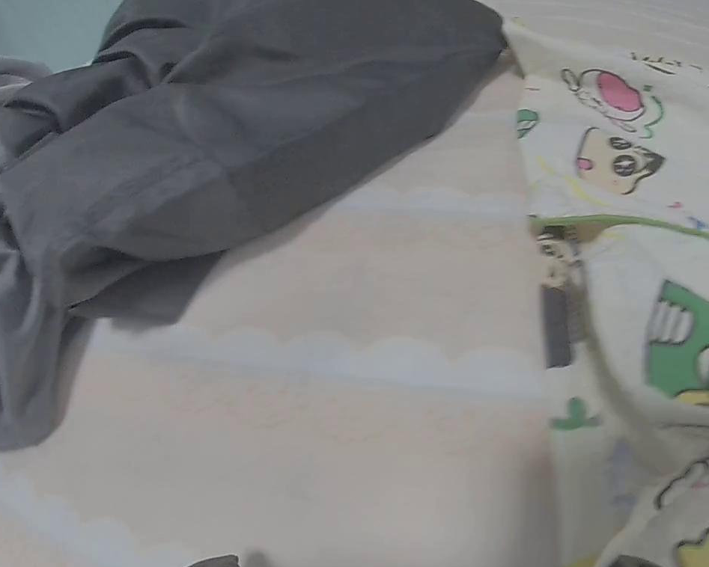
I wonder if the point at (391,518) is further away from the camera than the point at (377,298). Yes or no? No.
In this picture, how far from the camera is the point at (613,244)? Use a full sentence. In camera coordinates, the point at (613,244) has a depth of 0.122 m.
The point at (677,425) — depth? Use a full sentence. Seen from the camera, the point at (677,425) lies at a depth of 0.074 m.
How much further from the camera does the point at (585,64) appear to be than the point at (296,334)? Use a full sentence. The depth of the point at (585,64) exceeds that of the point at (296,334) by 0.058 m.
